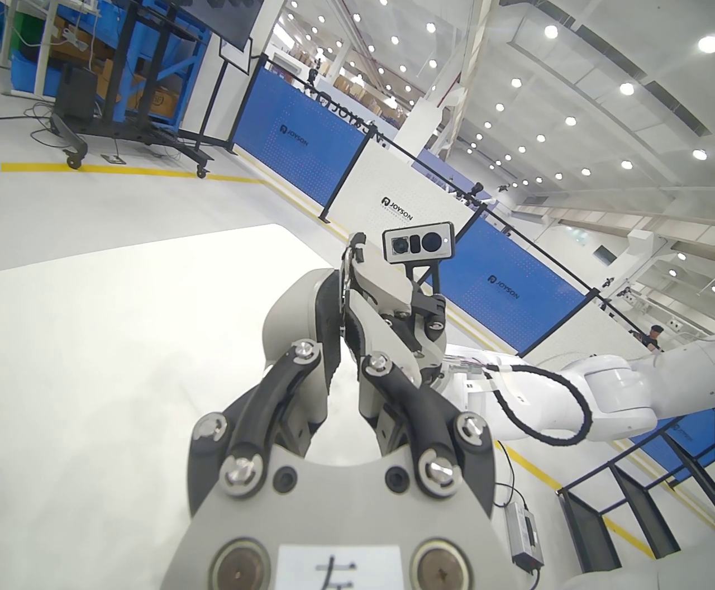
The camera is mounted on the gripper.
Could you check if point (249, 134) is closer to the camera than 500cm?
yes
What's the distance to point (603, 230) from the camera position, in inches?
185in.
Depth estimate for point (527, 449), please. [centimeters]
193cm, roughly.
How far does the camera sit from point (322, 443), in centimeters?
I'd estimate 31cm.
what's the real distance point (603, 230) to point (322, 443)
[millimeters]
About 6671mm.
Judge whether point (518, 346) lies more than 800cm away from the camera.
no
